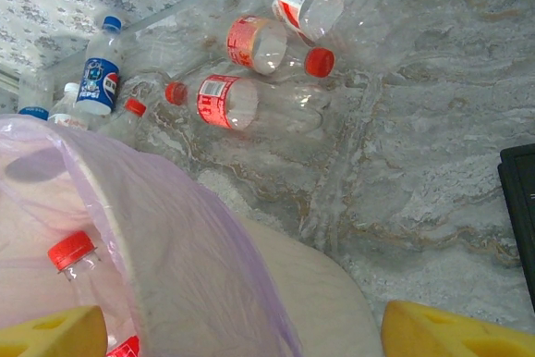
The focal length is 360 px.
- What distance is there between the labelled bottle seen at 234,103 and the red cap seen at 76,246 (cm)? Return JSON.
- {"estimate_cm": 24}
- Would the labelled bottle seen at 234,103 make it through a 10 centimeters-wide passage? Return JSON.
- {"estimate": true}
- how long the red cap seen at 76,246 is (cm)? Return JSON.
- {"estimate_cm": 3}
- What gripper opening do I need for the red cap seen at 76,246 (cm)? Return JSON.
- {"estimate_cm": 2}
- Of the red cap seen at 76,246 and the labelled bottle seen at 234,103, which is a longer way from the camera? Return JSON.
- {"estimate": "labelled bottle"}
